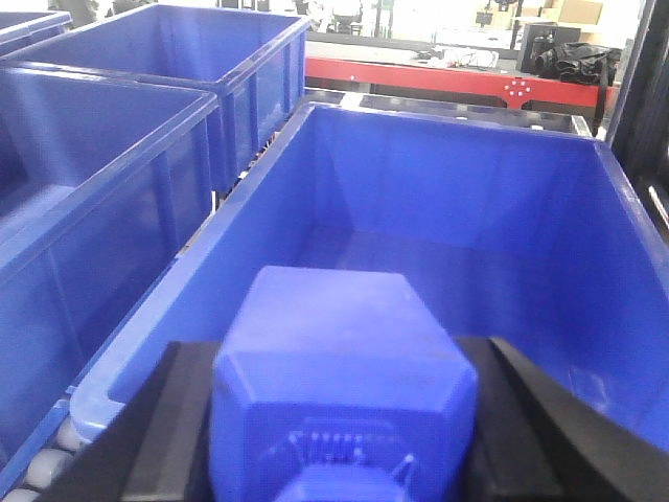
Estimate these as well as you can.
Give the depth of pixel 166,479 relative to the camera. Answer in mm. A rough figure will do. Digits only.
68
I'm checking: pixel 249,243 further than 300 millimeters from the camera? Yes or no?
Yes.
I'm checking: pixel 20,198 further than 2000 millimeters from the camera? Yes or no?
No.
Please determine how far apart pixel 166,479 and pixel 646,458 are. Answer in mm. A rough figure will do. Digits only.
63
